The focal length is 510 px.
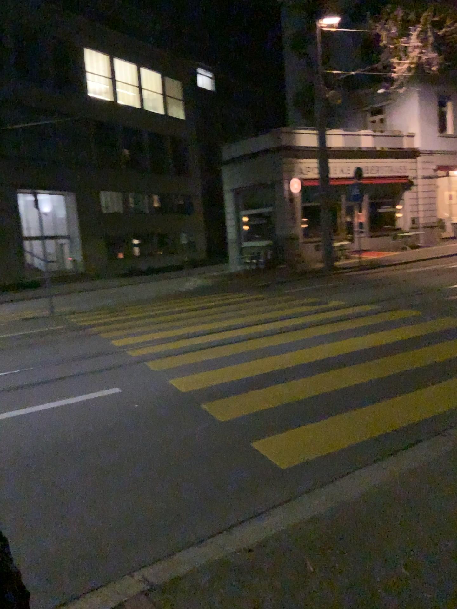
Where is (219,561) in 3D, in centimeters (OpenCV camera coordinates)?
(-4, 136, 263)

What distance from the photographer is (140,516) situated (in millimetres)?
3266

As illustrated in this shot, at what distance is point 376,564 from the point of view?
249 cm

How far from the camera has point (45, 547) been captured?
9.83 ft

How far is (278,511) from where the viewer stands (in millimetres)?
3170

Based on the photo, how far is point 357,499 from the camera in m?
3.19

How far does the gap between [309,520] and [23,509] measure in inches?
74.7

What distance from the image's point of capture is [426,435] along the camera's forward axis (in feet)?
13.6

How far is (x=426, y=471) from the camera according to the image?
351 cm

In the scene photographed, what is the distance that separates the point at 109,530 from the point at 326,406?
2.42m

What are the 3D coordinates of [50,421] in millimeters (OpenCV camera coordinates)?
(-1708, 1187, 4902)

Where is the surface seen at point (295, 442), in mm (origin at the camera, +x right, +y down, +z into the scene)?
(552, 1181, 4156)

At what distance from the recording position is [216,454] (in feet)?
13.3

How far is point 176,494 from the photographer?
11.5 ft
